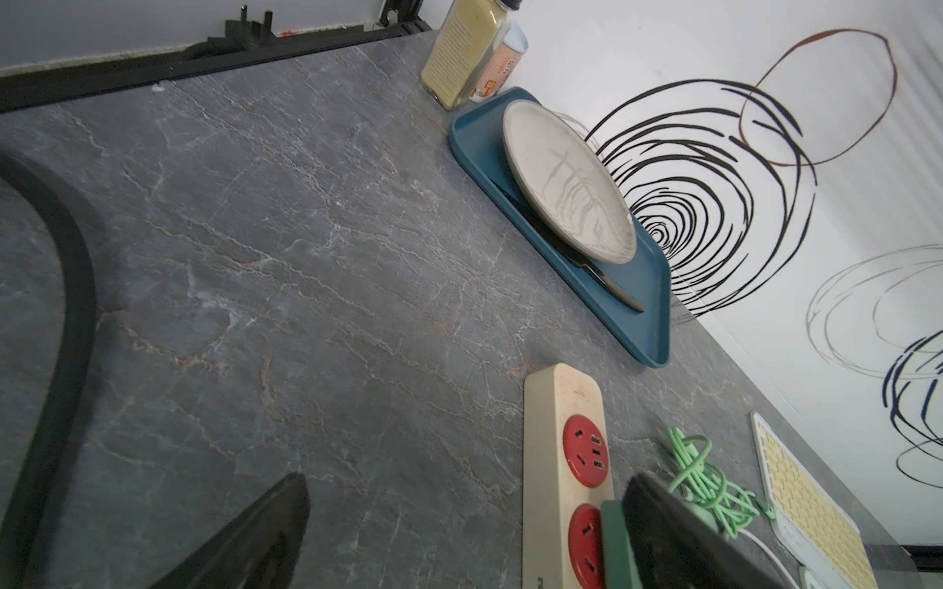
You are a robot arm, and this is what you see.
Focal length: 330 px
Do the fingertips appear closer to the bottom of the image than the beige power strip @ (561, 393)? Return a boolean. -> True.
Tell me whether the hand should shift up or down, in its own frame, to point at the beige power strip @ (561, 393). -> Down.
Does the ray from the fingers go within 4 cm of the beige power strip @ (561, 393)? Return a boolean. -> False
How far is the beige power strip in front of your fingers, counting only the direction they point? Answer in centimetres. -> 9.5 cm.
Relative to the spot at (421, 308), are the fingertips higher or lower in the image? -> Lower.
